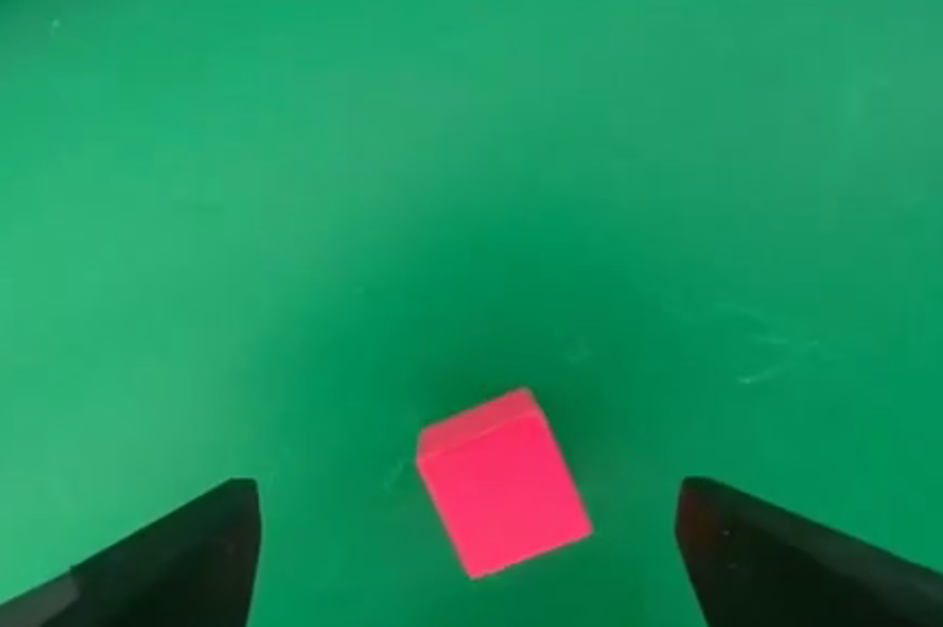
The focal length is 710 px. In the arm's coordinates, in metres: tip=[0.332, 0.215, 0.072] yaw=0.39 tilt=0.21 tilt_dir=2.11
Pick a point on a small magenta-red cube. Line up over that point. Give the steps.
Small magenta-red cube: pixel (503, 483)
Going straight down, the gripper lands at: (459, 445)
Error right in the image ~ 0.010 m
Error up in the image ~ -0.008 m
Image right, in the arm's axes = (cos(yaw), sin(yaw)) = (cos(0.39), sin(0.39)) = (0.925, 0.380)
Image up, in the arm's axes = (-sin(yaw), cos(yaw)) = (-0.380, 0.925)
Move = error right * image right + error up * image up = 0.010 * (0.925, 0.380) + (-0.008) * (-0.380, 0.925) = (0.012, -0.004) m
Target = tip + move = (0.332, 0.215) + (0.012, -0.004) = (0.344, 0.211) m
Distance to move = sqrt(0.012**2 + (-0.004)**2) = 0.013 m
Lined up before the move (within 0.02 m)? 0.013 < 0.02, so yes
